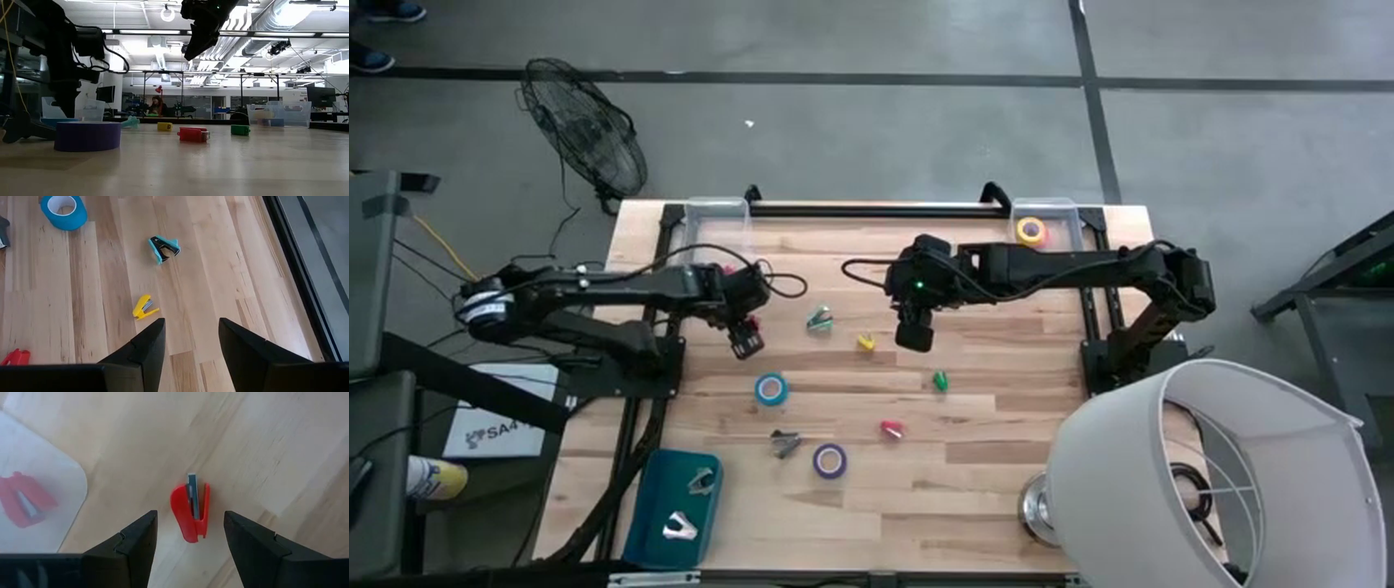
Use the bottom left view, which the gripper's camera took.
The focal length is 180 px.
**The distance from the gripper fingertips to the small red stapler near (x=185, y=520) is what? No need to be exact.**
0.01m

